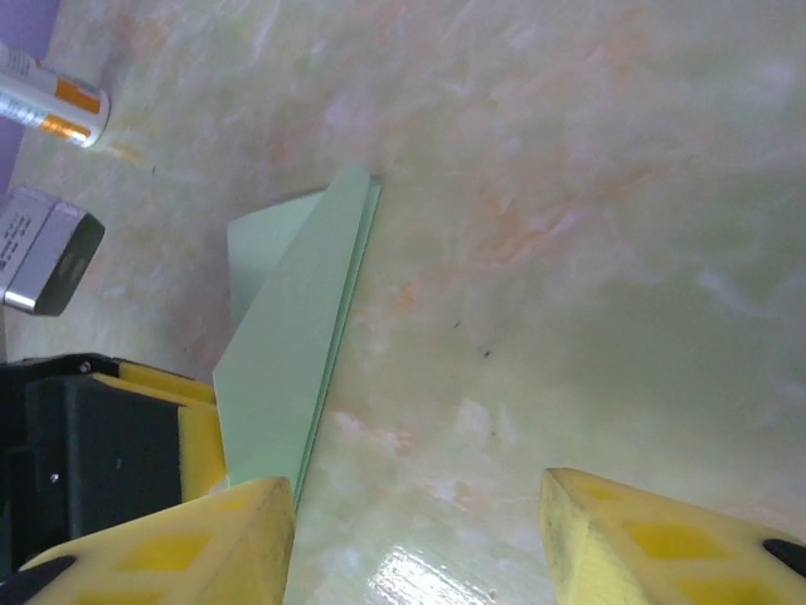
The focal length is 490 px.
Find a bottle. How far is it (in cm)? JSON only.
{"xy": [43, 100], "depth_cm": 37.0}
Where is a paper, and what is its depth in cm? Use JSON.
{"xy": [295, 251], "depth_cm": 23.9}
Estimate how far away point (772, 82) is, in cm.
14.1
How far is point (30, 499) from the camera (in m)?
0.156
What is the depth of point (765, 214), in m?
0.137
